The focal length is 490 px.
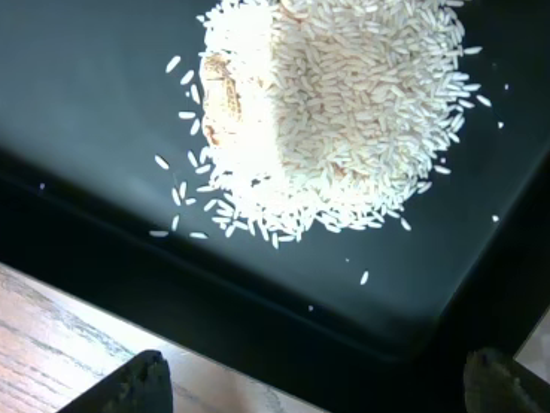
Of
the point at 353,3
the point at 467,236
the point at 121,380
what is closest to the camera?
the point at 121,380

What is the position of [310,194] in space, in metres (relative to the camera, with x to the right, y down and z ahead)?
(0.014, -0.005, 0.187)

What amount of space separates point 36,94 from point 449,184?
6.27 inches

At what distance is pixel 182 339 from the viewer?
0.162 meters

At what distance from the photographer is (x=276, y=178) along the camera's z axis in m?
0.186

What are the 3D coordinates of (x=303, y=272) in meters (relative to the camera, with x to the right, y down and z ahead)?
(0.012, 0.027, 0.198)

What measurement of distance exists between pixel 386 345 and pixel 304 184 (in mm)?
79

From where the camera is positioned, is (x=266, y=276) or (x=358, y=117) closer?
(x=358, y=117)

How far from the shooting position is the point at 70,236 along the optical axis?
18.3 centimetres

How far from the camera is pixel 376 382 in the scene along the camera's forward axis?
19.1cm

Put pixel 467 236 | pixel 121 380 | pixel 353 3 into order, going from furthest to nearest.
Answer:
pixel 467 236 → pixel 353 3 → pixel 121 380

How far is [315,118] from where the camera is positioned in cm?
17.8

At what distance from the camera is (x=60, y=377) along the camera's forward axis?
21.5cm

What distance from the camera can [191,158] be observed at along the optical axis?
0.186 metres

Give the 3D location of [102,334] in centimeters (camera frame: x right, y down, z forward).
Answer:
(-7.2, 5.4, 21.0)

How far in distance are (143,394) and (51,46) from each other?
0.142m

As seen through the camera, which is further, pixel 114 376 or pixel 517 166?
pixel 517 166

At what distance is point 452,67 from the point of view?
6.86 inches

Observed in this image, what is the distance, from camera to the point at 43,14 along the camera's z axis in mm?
177

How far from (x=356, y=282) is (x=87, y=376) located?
0.123 meters

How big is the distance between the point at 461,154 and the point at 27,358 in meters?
0.199

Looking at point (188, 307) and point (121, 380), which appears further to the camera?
point (188, 307)

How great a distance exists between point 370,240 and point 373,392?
2.32 inches
